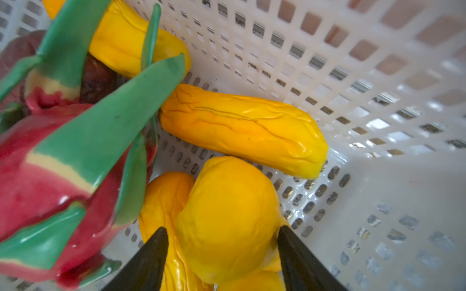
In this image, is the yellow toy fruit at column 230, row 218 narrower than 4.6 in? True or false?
True.
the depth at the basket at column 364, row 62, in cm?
6.5 cm.
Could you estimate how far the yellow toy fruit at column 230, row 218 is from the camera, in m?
0.085 m.
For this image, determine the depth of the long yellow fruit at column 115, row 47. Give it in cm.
11.3 cm.
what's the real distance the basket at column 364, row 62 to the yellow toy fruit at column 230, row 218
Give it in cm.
8.8 cm.
